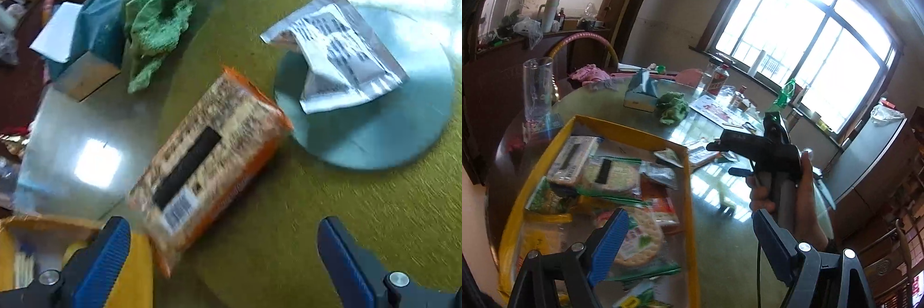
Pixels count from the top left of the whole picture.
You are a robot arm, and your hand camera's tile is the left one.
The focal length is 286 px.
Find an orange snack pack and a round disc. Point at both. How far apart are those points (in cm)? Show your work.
Orange snack pack: pixel (211, 161), depth ≈ 16.4 cm
Round disc: pixel (401, 137), depth ≈ 13.6 cm
Difference across the image ≈ 10.6 cm
Depth difference = 16.4 - 13.6 = 2.8 cm
Straight-line distance = √(difference across the image² + depth difference²) = √(10.6² + 2.8²) = 11.0 cm
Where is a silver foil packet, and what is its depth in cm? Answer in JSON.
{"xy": [336, 58], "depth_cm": 15.4}
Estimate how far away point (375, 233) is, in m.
0.130
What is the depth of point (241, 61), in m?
0.214
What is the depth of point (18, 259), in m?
0.261
